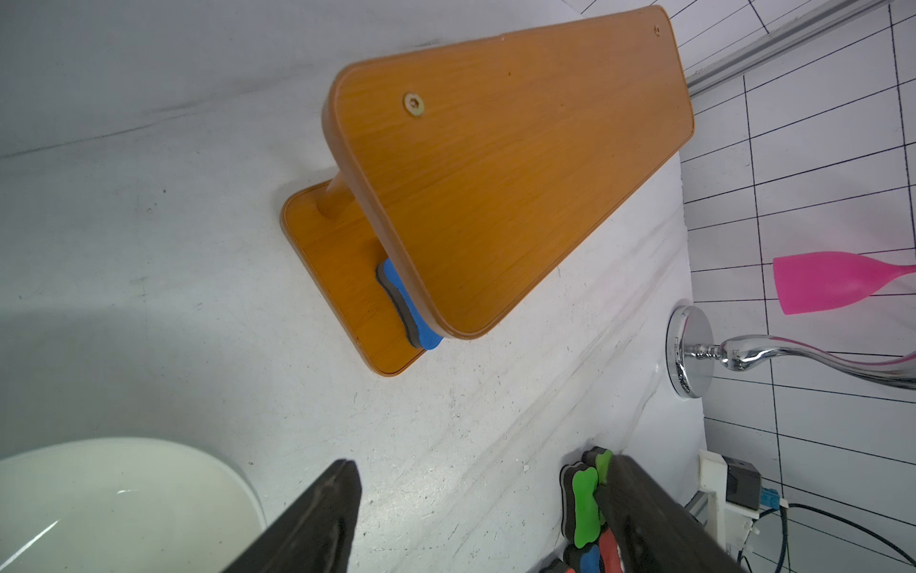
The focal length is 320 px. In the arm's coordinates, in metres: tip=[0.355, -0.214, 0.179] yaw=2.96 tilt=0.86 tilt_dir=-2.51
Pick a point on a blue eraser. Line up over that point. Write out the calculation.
Blue eraser: pixel (418, 335)
Where the gripper would land: (328, 389)
Error right in the image ≈ 0.053 m
Error up in the image ≈ 0.033 m
Image right, in the arm's axes = (cos(yaw), sin(yaw)) = (cos(2.96), sin(2.96)) = (-0.984, 0.181)
Image up, in the arm's axes = (-sin(yaw), cos(yaw)) = (-0.181, -0.984)
Move = error right × image right + error up × image up = 0.053 × (-0.984, 0.181) + 0.033 × (-0.181, -0.984) = (-0.058, -0.023) m
Goal = tip + move = (0.355, -0.214) + (-0.058, -0.023) = (0.297, -0.237) m
Length of the move = √((-0.058)² + (-0.023)²) = 0.062 m
Lined up to begin with (within 0.02 m)? 0.062 ≥ 0.02, so no
